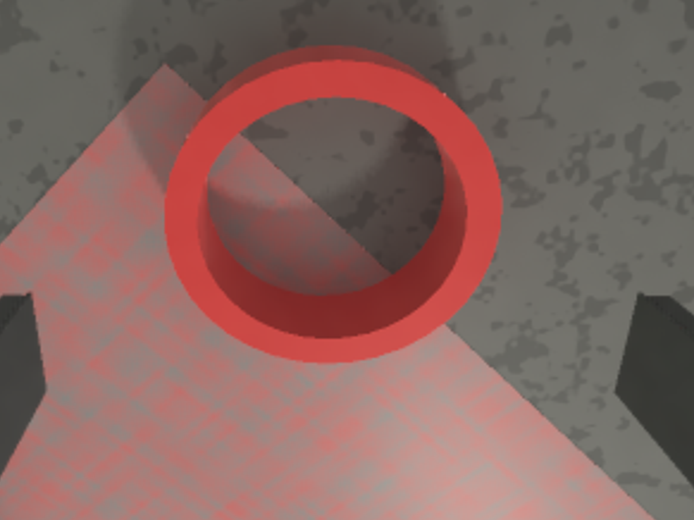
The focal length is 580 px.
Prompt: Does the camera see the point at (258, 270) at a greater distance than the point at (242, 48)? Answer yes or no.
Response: Yes

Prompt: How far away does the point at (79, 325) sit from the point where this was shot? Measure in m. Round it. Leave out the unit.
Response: 0.20

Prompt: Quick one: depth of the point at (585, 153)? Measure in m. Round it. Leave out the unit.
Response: 0.19

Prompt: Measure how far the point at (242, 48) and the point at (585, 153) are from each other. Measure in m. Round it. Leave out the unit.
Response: 0.11

